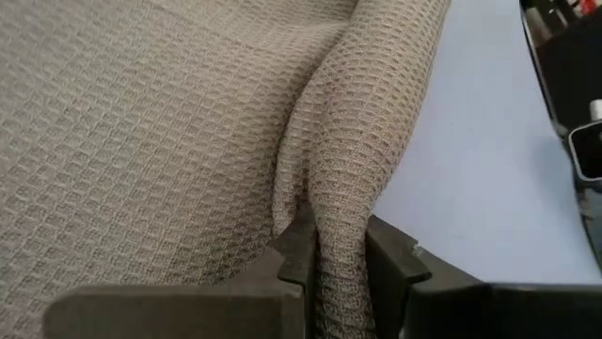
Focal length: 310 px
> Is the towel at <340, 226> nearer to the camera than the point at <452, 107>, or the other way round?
the towel at <340, 226>
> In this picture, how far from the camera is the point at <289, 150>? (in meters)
0.110 meters
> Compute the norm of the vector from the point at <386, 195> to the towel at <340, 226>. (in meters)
0.048 meters
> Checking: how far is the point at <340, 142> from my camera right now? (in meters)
0.093 meters
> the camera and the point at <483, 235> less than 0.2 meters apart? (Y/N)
Y
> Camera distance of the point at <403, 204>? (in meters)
0.130 meters
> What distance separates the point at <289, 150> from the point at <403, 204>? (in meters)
0.056 meters
